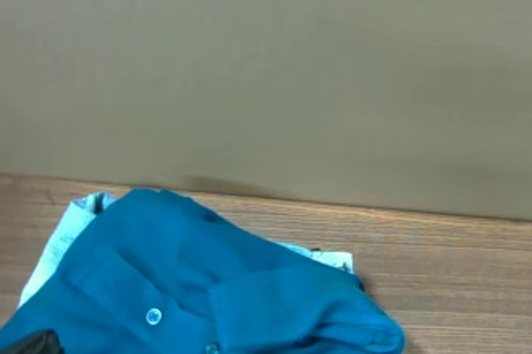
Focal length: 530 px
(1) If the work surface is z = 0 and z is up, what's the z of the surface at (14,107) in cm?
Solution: 12 centimetres.
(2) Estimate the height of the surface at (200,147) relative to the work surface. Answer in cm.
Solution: 8 centimetres.
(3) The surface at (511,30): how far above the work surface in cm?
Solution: 24 centimetres.
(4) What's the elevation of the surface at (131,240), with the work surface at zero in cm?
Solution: 12 centimetres.
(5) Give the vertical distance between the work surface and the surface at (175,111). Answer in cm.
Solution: 13 centimetres.
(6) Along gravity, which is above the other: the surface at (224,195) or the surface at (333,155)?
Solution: The surface at (333,155).
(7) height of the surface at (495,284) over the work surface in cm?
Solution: 0 centimetres.
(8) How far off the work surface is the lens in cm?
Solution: 47 centimetres.
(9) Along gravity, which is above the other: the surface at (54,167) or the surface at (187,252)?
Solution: The surface at (187,252).
